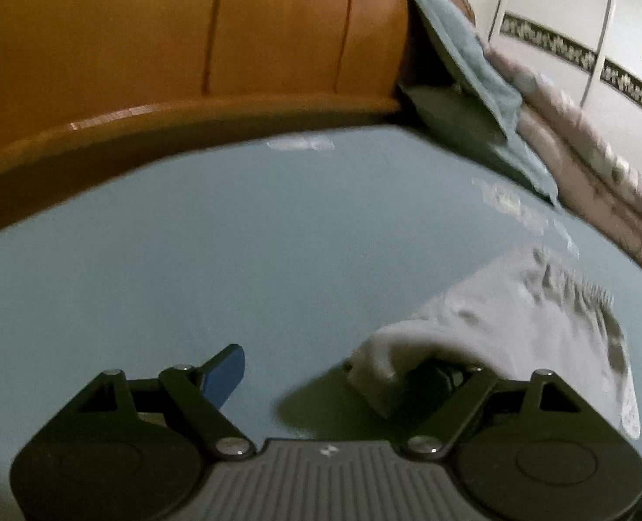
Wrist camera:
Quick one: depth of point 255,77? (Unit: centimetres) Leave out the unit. 36.7
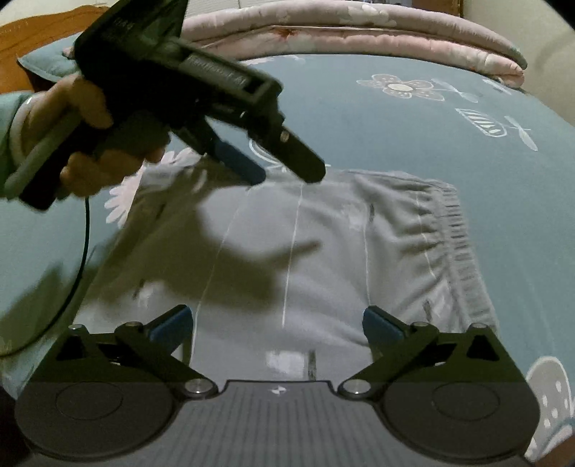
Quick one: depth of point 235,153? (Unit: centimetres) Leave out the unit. 23.5
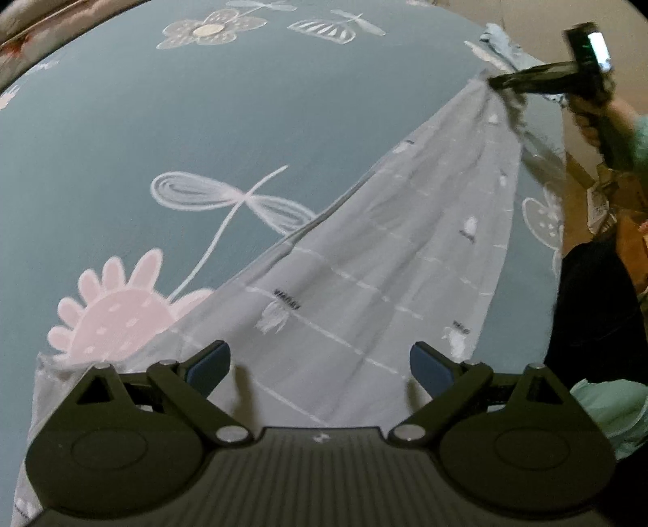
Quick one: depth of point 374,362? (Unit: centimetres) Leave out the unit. 18.8
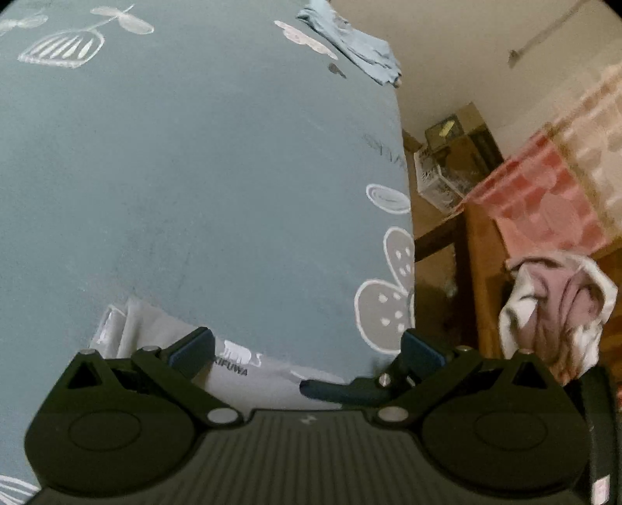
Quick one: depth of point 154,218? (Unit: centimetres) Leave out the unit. 15.8
